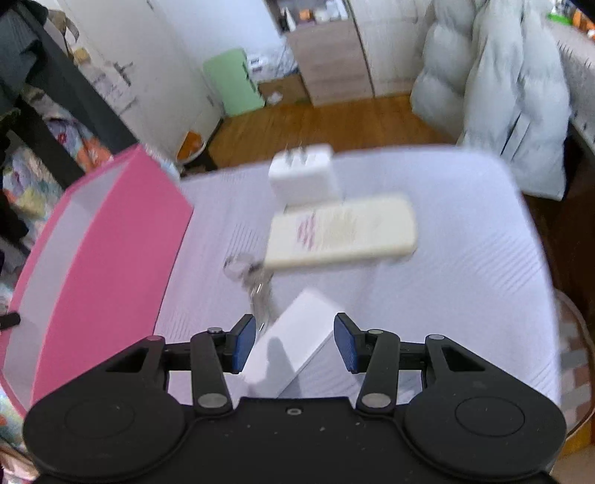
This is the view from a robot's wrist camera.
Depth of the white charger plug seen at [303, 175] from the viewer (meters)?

0.217 m.

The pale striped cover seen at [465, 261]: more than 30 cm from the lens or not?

No.

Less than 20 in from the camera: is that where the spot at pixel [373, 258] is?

Yes.

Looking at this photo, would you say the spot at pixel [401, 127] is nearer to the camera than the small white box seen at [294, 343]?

No.

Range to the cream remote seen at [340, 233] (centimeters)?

21.4 cm.

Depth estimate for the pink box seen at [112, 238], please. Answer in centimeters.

21.2 cm.

